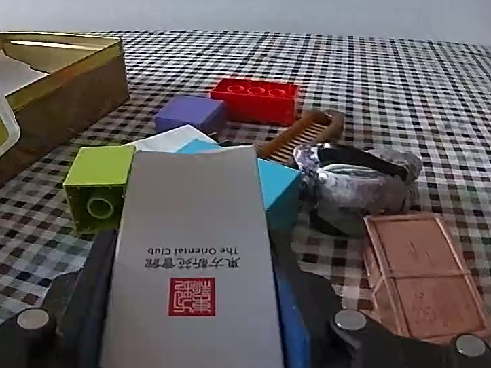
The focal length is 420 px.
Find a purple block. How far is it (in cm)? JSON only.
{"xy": [203, 113], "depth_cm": 28.0}
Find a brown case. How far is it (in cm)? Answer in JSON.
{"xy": [426, 297], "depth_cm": 13.0}
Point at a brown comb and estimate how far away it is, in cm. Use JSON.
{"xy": [316, 125], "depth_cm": 26.7}
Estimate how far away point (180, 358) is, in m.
0.08
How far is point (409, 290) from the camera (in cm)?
13.4
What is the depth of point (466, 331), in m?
0.11
